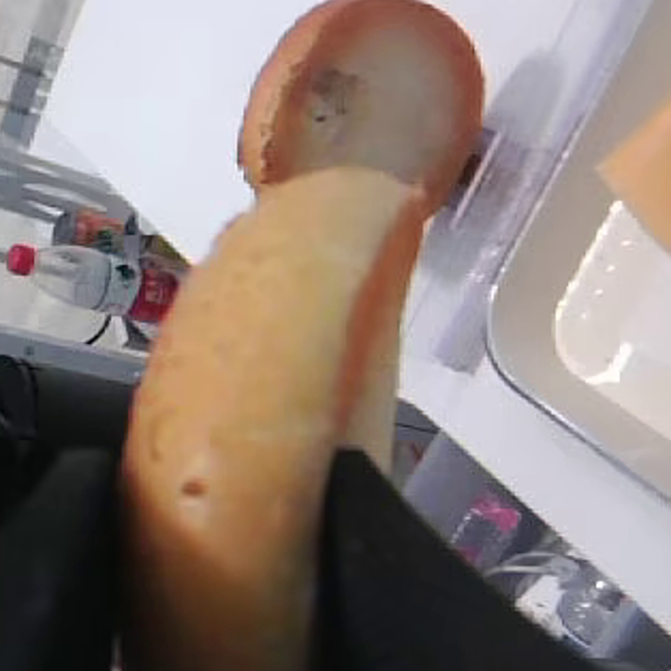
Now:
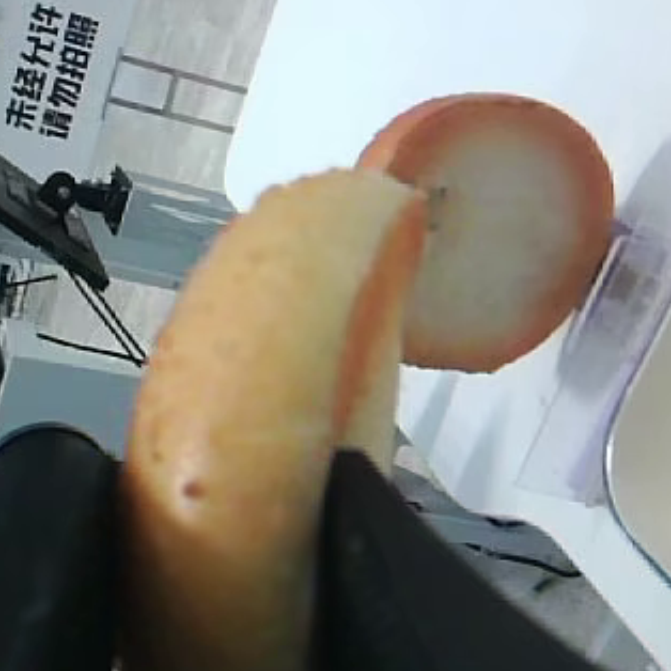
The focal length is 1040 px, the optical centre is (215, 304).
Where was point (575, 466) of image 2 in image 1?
[442, 340]
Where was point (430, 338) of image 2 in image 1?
hidden
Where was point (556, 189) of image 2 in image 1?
[442, 88]
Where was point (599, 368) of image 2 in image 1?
[464, 255]
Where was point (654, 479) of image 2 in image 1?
[522, 336]
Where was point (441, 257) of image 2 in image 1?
[345, 140]
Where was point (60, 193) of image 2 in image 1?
out of view
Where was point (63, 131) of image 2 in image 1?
out of view
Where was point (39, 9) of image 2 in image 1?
out of view
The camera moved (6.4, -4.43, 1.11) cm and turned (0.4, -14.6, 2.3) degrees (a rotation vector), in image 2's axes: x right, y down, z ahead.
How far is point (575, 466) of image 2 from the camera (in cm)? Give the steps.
In image 1: (442, 340)
Lens distortion: small
Without the rotation = (442, 340) rotated by (-0.4, 14.6, -2.3) degrees = (745, 335)
Shift in x = 745 - 575 = 170 px
Pixels from centre = 745 - 215 = 530 px
Depth = (focal length * move right - pixels from centre * move ahead) / shift = (1040 * 6.4 - 530 * 1.11) / 170 = (6656 - 588.3) / 170 = 6067.7 / 170 = 35.7 cm
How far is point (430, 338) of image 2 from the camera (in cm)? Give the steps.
In image 1: hidden, so can't triangulate
Depth by eye ≈ 34.8 cm
